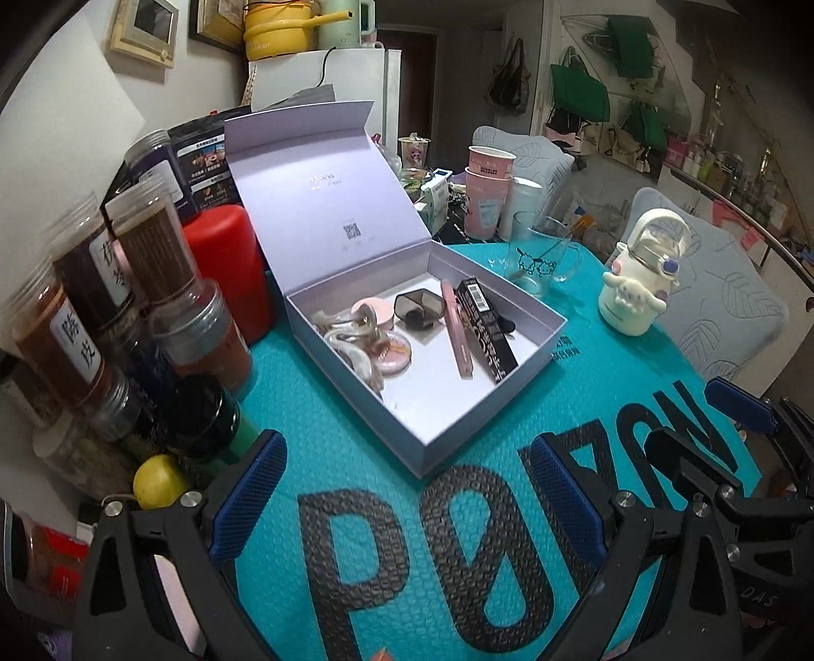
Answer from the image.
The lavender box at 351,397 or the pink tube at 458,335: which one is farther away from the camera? pink tube
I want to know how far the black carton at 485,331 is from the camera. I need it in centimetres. 31.2
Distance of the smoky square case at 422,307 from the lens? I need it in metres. 0.350
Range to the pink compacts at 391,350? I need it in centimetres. 33.0
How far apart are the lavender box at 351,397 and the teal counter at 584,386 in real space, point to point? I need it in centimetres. 26.1
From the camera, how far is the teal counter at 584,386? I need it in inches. 12.6
